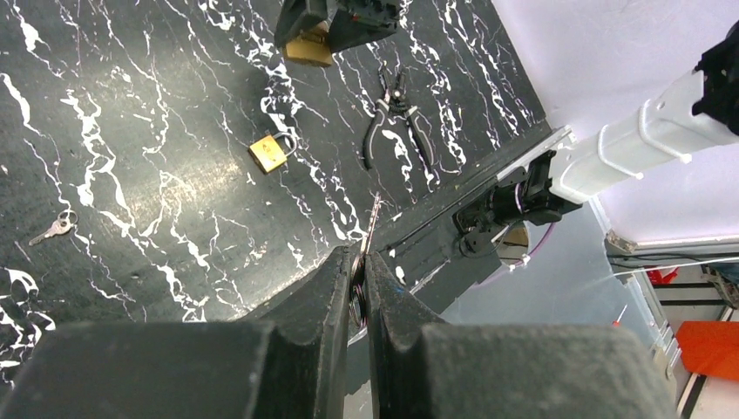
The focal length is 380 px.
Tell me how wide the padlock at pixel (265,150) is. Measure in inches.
1.5 in
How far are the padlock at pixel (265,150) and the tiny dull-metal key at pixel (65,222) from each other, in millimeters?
207 mm
